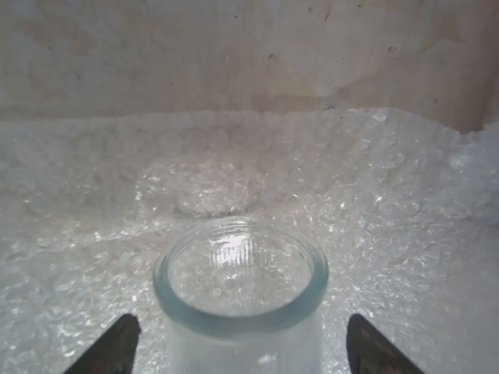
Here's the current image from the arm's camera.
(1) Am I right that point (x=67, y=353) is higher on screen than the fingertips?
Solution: No.
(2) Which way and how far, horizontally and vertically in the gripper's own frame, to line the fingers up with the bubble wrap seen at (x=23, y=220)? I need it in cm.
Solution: Move 8.6 cm to the left and 2.3 cm up.
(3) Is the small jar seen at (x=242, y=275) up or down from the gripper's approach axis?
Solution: In the gripper frame, the vertical direction toward the small jar seen at (x=242, y=275) is down.
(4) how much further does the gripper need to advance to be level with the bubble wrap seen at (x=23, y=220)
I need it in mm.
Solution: Close to 23 mm.
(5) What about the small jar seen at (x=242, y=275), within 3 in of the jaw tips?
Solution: yes
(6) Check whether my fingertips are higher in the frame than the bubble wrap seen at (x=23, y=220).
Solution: No.
